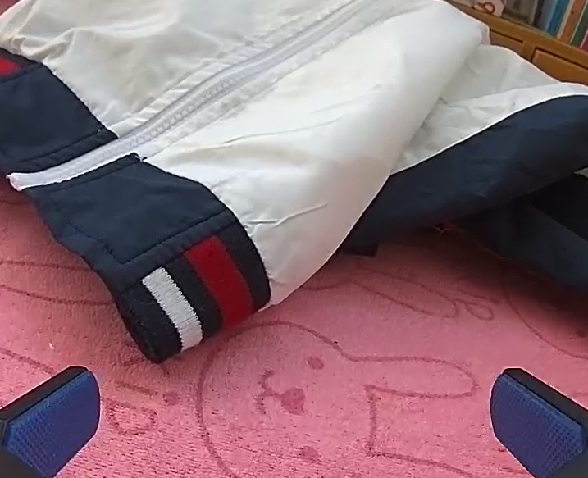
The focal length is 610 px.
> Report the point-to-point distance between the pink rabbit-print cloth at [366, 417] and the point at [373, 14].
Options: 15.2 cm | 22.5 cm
22.5 cm
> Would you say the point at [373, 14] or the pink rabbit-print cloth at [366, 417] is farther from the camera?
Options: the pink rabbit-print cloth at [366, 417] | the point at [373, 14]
the point at [373, 14]
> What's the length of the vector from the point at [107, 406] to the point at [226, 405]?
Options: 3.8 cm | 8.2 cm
3.8 cm
